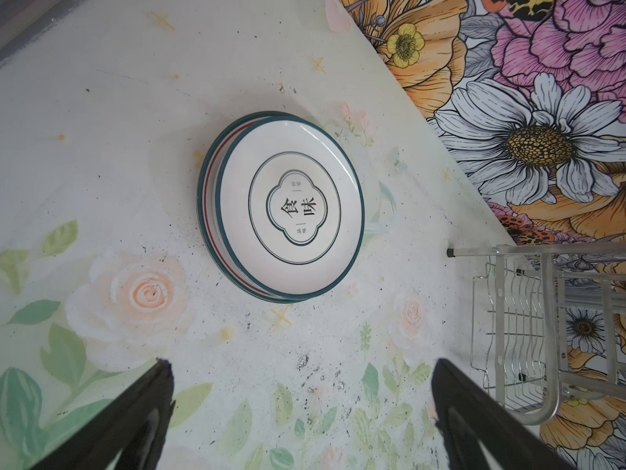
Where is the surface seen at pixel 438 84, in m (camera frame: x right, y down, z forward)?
(0.214, -0.242, 0.453)

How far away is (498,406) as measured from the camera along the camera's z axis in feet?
0.247

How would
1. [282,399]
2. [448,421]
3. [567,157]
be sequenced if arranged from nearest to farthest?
[448,421]
[282,399]
[567,157]

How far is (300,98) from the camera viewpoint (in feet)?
1.140

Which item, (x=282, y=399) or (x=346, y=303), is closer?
(x=282, y=399)

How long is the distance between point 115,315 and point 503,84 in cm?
57.8

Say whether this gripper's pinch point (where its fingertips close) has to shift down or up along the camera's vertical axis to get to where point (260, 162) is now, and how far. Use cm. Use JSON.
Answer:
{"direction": "up", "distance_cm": 11.8}

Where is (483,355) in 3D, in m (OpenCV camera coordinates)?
(0.348, 0.230, 0.561)

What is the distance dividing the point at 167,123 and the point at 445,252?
49.0 centimetres

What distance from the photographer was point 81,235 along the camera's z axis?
0.213 m

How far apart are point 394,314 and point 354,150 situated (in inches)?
9.65

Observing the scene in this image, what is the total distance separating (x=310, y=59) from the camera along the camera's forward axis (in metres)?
0.362

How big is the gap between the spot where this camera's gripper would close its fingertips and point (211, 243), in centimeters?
17.1

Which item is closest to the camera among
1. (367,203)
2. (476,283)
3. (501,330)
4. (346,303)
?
(346,303)

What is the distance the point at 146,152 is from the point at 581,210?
77.3 centimetres

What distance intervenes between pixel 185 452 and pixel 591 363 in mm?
982

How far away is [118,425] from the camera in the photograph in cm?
6.5

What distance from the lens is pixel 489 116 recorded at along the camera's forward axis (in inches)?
18.29

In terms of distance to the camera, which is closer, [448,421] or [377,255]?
[448,421]

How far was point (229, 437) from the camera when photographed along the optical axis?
0.269m

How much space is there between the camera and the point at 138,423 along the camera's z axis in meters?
0.073

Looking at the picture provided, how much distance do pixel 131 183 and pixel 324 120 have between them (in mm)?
251

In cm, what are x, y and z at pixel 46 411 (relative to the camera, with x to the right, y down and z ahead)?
(-20.1, 12.4, 19.6)

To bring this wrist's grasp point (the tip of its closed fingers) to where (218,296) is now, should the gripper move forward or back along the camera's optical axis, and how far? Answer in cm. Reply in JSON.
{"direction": "forward", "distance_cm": 17.6}

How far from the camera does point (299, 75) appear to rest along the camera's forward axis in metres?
0.349

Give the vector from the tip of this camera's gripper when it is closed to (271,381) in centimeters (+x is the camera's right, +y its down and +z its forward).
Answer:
(-4.3, 10.4, 20.2)

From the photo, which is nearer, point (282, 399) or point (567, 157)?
point (282, 399)
